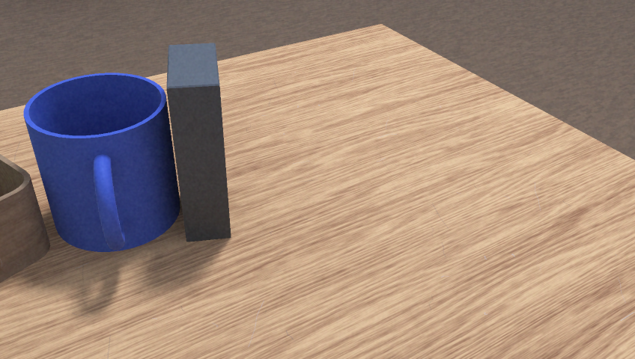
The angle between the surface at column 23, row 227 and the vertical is 0 deg.
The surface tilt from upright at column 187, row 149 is 0 deg.
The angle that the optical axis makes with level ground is 35 deg.
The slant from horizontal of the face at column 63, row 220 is 90 deg.
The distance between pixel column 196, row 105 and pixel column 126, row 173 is 7 centimeters.
